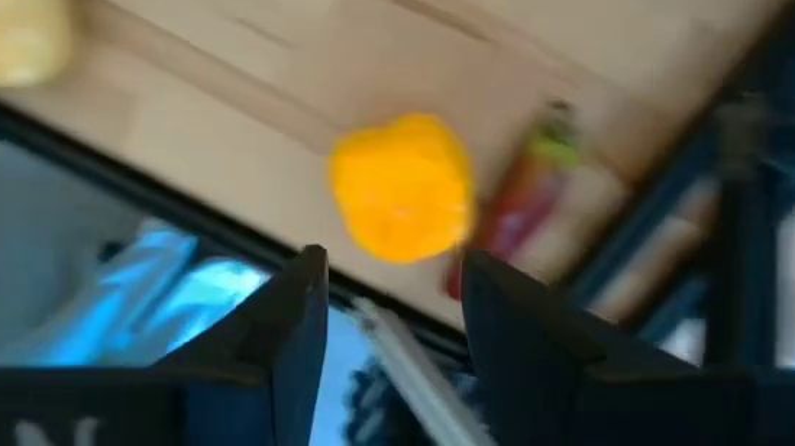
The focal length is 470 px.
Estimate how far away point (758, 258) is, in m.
0.22
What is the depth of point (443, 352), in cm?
32.9
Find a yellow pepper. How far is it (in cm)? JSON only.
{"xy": [403, 188], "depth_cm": 21.7}
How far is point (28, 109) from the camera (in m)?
0.31
